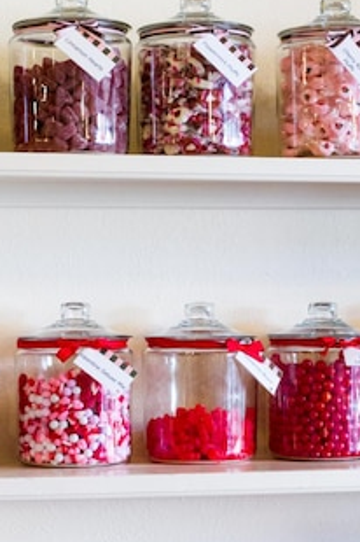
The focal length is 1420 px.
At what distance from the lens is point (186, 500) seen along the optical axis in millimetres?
2043

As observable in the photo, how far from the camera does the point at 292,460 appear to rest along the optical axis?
1902 mm

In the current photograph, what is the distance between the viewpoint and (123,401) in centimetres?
186

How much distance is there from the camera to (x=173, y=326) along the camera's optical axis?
203 cm

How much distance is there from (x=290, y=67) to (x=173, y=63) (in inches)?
6.4

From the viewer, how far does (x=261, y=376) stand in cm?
187

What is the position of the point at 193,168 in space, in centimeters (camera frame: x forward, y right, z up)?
(179, 2, 13)

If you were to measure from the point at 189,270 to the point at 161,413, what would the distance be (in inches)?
9.5

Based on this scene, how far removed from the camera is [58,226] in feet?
6.58

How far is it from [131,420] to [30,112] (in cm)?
47

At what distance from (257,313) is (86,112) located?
0.44 m

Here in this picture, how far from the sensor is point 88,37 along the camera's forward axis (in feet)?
5.93

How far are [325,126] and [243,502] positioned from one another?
0.57 metres

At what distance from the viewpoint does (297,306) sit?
6.82 ft

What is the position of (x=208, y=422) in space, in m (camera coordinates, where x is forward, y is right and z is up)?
(1.87, 0.04, -0.20)

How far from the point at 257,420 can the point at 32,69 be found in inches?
23.3

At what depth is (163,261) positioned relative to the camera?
2.04 m

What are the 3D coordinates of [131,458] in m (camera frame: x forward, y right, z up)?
(1.99, -0.07, -0.26)
